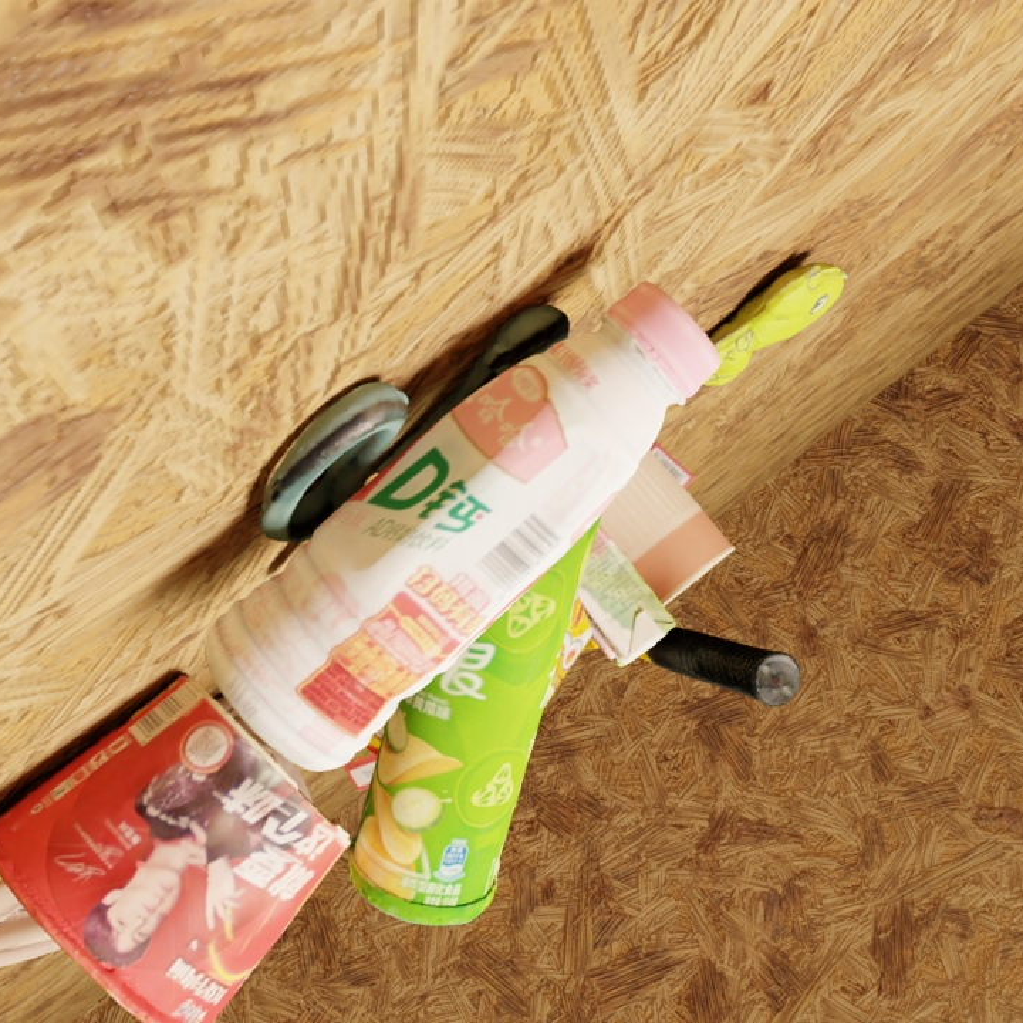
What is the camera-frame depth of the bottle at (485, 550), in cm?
44.7
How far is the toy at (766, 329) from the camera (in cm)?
76.4
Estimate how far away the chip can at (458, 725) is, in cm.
58.2
